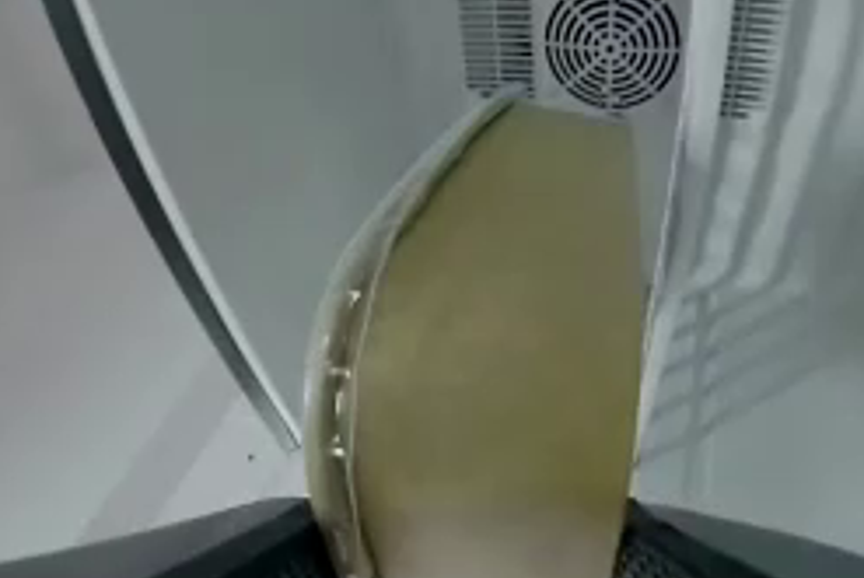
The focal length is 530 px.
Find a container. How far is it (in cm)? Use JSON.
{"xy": [491, 394], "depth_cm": 7.2}
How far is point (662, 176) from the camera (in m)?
0.342
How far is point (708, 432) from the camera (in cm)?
28.3
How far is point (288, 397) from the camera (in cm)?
27.9
